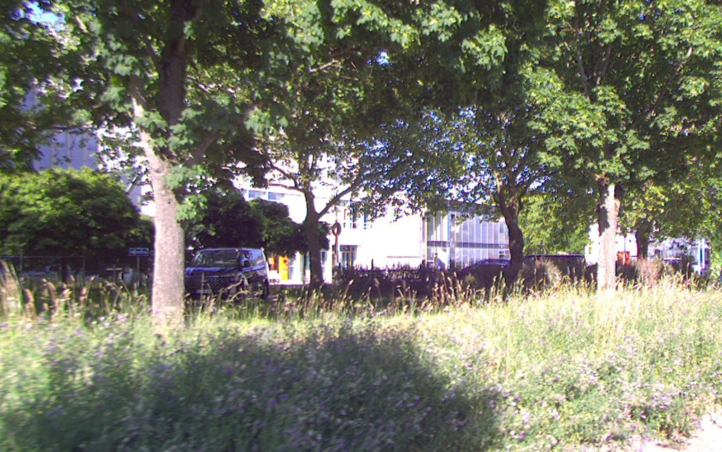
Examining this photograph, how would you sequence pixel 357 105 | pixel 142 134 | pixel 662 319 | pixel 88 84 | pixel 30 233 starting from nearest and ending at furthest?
pixel 662 319 < pixel 142 134 < pixel 88 84 < pixel 357 105 < pixel 30 233

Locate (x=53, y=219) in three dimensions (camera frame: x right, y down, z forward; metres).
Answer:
(-12.62, -0.25, 29.40)

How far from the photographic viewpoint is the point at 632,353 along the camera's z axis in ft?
20.7

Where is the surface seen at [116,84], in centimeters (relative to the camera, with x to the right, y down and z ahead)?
(-366, -204, 1071)

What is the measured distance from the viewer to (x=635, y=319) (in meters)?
7.55

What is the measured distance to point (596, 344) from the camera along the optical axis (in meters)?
6.38

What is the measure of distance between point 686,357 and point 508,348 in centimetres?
187

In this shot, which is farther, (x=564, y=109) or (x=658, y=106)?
(x=658, y=106)

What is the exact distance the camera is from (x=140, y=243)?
34793 millimetres

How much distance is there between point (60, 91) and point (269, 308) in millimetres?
9239

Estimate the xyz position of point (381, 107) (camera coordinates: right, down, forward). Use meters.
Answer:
(0.48, -2.41, 14.50)

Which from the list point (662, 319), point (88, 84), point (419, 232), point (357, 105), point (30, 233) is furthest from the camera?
point (419, 232)

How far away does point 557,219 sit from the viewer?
38.5 m

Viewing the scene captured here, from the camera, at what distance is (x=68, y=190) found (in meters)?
30.6

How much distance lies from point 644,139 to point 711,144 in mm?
1836

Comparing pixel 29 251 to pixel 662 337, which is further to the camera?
pixel 29 251

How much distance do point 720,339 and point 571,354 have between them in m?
1.62

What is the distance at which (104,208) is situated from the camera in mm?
30304

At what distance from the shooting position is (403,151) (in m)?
25.0

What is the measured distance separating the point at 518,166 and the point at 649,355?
2765 cm

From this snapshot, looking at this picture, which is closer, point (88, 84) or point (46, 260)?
point (88, 84)

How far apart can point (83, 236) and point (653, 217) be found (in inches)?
1191

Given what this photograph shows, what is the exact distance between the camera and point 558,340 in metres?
6.71
